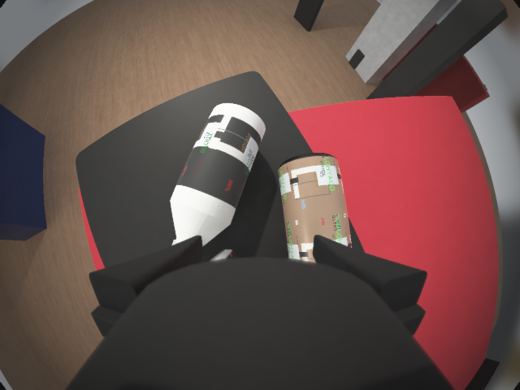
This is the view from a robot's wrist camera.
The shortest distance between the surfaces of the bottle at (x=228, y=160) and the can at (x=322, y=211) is 26 millimeters.
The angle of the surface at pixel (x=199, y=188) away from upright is 85 degrees.
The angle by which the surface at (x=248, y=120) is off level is 24 degrees.
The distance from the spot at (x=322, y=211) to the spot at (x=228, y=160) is 92 millimeters.
